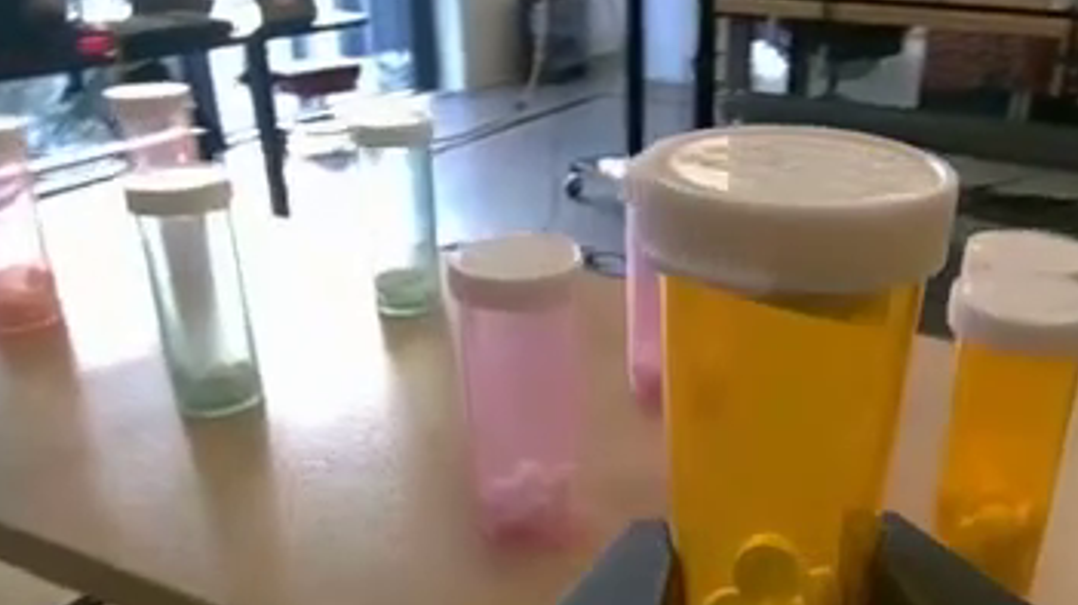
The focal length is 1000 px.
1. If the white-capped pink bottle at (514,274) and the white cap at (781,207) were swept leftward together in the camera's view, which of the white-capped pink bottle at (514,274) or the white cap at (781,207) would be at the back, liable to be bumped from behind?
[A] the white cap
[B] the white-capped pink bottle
[A] the white cap
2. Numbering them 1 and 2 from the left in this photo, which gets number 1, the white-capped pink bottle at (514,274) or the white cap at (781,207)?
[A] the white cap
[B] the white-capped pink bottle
[B] the white-capped pink bottle
